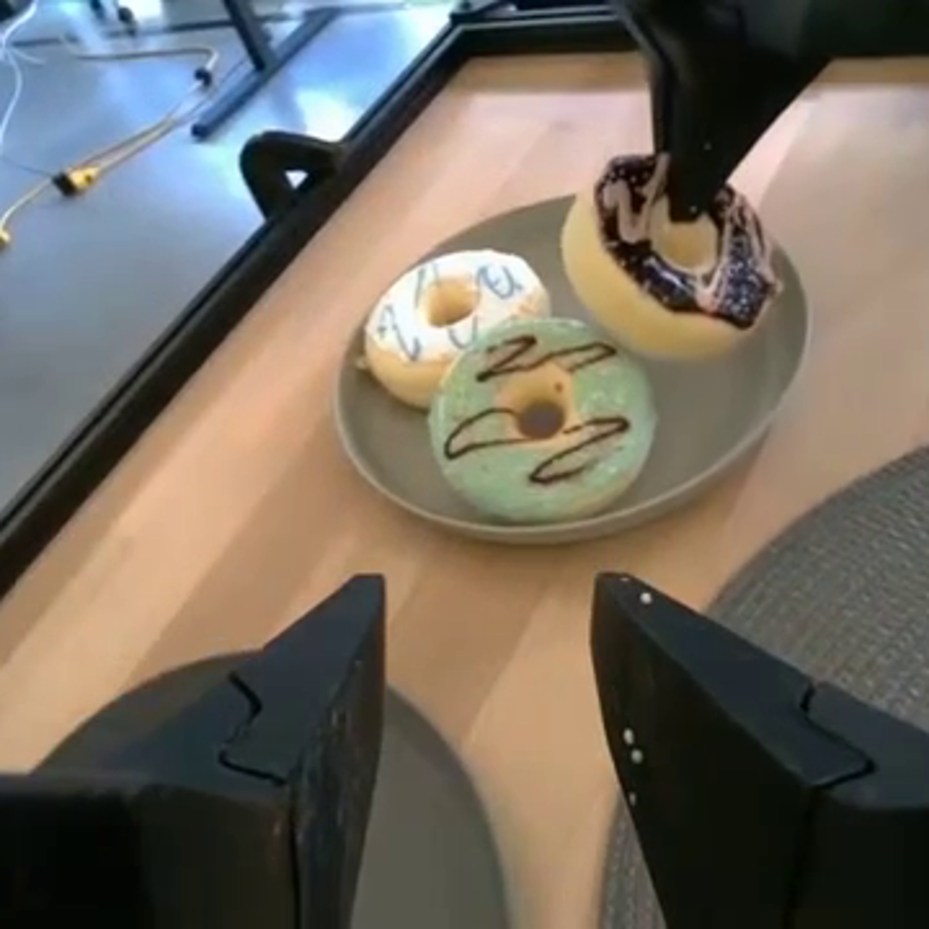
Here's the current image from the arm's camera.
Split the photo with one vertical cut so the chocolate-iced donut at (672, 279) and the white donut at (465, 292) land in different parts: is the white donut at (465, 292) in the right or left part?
Left
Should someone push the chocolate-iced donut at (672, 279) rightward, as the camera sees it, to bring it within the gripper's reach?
No
